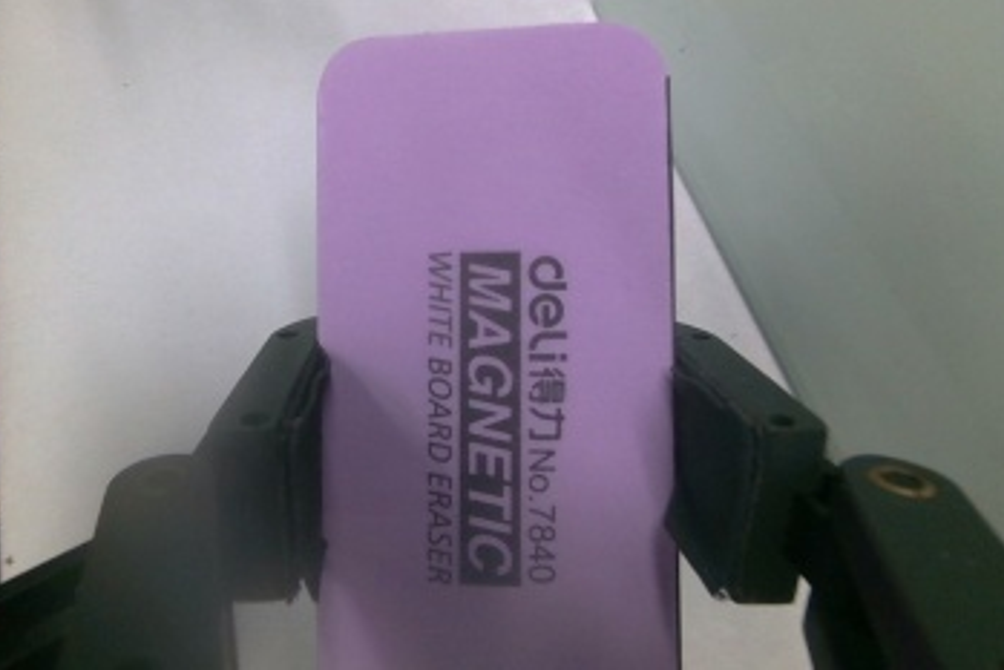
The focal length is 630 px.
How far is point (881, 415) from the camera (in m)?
0.124
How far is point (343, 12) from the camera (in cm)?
19.3
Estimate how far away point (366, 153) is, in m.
0.091
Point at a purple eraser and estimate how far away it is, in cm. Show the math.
Location: (496, 222)
Edges: (326, 347), (671, 347)
Span in pixels = 671 - 326 = 345 px
Actual span ≈ 4.9 cm
Distance from the camera = focal length × actual span / span in pixels = 630 × 4.9 / 345 = 8.9 cm
